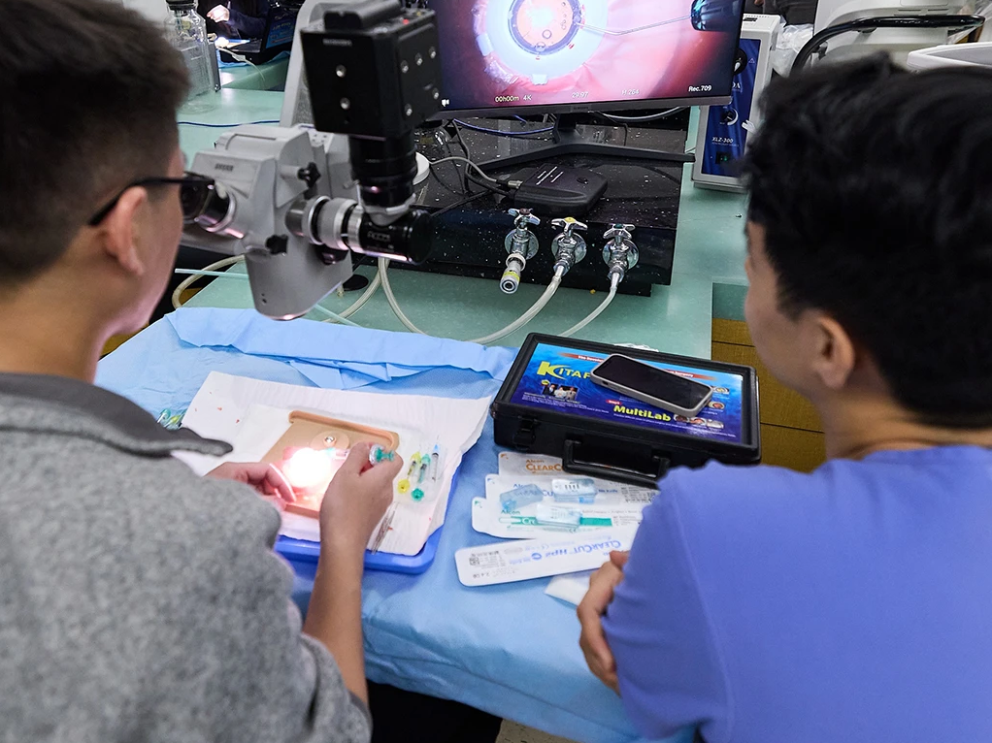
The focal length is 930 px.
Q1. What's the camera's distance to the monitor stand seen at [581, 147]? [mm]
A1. 1529 mm

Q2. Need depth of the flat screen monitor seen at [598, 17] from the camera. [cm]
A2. 145 cm

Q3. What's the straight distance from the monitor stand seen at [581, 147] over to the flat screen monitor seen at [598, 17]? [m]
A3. 0.21 m

